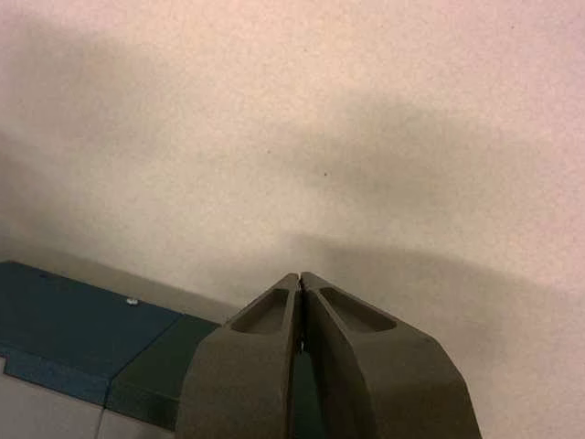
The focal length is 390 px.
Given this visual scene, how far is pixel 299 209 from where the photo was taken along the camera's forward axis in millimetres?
199

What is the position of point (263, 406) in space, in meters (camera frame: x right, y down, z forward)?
(-0.005, 0.033, 0.069)

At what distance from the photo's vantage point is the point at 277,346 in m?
0.081

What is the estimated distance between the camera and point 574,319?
0.194 metres

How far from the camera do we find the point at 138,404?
118 mm

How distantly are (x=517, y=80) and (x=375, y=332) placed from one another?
162mm

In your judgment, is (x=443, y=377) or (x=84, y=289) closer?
(x=443, y=377)

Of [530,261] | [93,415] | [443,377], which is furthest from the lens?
[530,261]

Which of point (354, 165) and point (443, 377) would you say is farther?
point (354, 165)

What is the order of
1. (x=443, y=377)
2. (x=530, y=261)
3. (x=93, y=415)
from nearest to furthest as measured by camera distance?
(x=443, y=377) < (x=93, y=415) < (x=530, y=261)

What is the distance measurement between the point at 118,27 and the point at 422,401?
0.718 feet

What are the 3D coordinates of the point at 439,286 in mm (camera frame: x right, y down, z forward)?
(73, 33, 196)

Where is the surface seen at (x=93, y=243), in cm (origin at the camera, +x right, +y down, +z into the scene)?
(-10.8, 1.3, 20.6)

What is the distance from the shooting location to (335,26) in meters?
0.193

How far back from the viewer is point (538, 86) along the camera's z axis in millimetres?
190

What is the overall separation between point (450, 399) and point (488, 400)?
15.5cm

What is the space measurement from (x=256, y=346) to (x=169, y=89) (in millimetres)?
162

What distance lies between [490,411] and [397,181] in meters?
0.124

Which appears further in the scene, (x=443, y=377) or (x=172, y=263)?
(x=172, y=263)

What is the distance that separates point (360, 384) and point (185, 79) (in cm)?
17.7

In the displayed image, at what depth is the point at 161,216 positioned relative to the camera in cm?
20.3

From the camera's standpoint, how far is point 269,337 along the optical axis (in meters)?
0.085

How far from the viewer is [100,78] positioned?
20.2 cm
